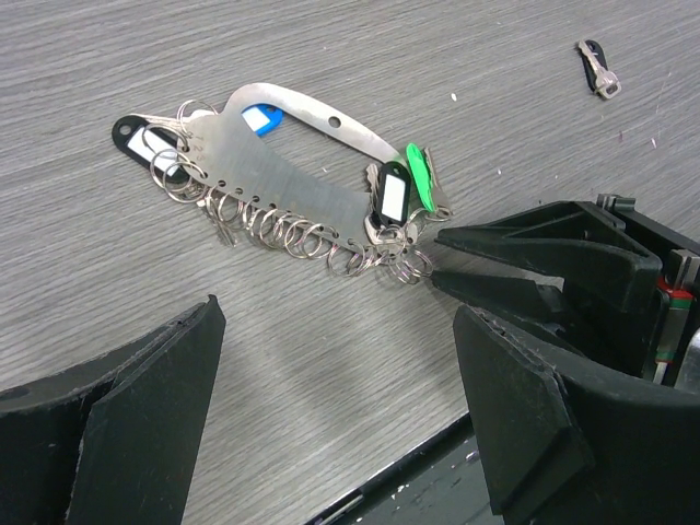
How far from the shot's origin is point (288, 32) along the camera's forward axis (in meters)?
0.274

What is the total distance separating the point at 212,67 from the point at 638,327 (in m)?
0.260

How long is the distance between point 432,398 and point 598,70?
292 mm

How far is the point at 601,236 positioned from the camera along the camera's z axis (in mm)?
201

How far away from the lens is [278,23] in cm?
27.3

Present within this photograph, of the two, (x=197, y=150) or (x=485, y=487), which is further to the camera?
(x=485, y=487)

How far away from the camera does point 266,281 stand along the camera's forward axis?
0.242 m

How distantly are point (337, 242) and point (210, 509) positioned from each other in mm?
155

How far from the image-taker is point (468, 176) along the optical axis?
0.293m

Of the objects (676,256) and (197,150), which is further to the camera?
(197,150)

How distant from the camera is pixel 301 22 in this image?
0.278 metres

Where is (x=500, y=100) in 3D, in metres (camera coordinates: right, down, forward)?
(0.109, -0.121, 0.312)

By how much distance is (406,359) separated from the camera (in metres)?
0.257

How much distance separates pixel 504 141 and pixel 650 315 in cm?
17.6

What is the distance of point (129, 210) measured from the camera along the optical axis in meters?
0.229

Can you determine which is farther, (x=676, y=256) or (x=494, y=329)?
(x=676, y=256)

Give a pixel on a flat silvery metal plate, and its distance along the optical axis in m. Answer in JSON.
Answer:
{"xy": [273, 175], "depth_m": 0.248}

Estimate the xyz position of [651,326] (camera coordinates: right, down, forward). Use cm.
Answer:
(11.8, 2.4, 16.7)
